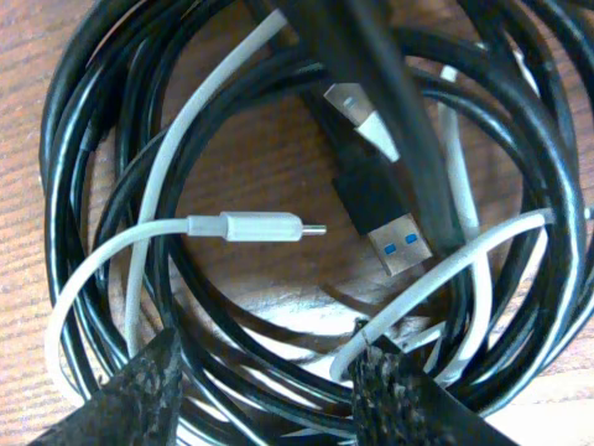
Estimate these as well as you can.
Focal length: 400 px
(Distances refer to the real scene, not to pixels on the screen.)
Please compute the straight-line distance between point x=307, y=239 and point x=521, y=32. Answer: Point x=307, y=239 and point x=521, y=32 are 7.3 cm apart.
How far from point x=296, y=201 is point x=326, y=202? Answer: A straight line from point x=326, y=202 to point x=296, y=201 would be 0.8 cm long.
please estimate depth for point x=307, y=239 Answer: The estimated depth of point x=307, y=239 from the camera is 11.7 cm.
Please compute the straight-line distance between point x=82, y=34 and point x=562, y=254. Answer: Taking depth into account, point x=82, y=34 and point x=562, y=254 are 12.7 cm apart.
